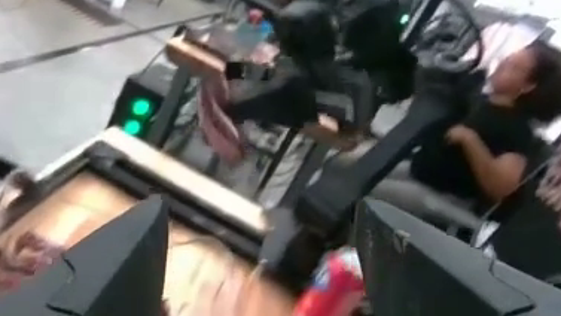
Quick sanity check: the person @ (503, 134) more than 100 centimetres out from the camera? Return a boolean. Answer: true
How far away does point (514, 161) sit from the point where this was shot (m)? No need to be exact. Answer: 2.03 metres
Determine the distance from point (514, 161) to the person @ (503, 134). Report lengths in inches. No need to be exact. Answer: 4 inches
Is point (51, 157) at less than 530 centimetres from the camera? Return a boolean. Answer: true
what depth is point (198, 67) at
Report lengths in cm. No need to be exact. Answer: 171 centimetres
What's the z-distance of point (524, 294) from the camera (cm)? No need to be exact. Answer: 7 centimetres
